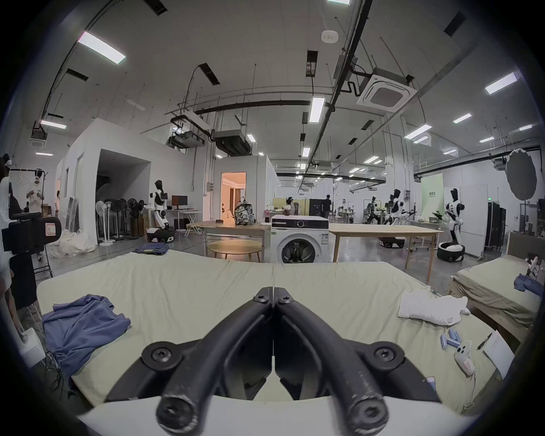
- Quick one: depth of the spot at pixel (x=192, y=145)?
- Around 5.63 m
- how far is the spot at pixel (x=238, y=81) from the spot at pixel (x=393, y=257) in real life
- Around 6.88 m
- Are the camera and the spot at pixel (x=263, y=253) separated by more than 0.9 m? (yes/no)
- Yes
